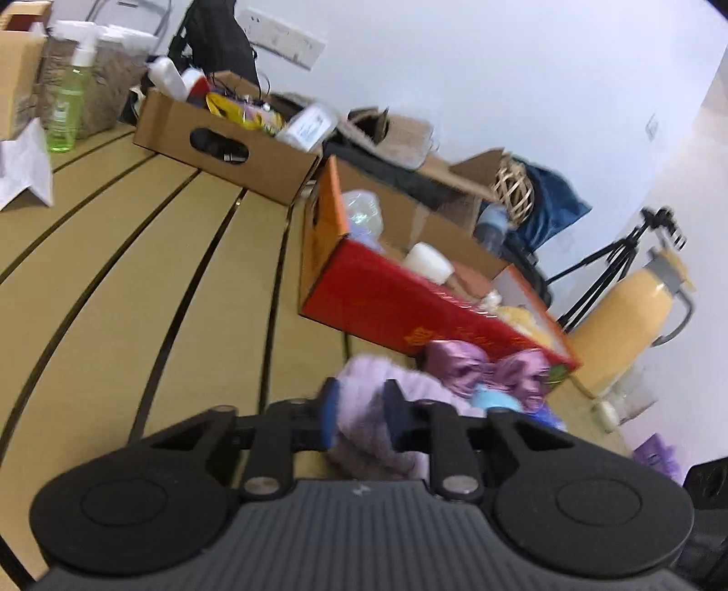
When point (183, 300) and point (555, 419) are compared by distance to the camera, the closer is point (183, 300).
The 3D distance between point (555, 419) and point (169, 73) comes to 0.502 m.
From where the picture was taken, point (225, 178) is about 0.339 m away.
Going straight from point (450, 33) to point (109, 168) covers 0.910 m.
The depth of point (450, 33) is 0.694 m.
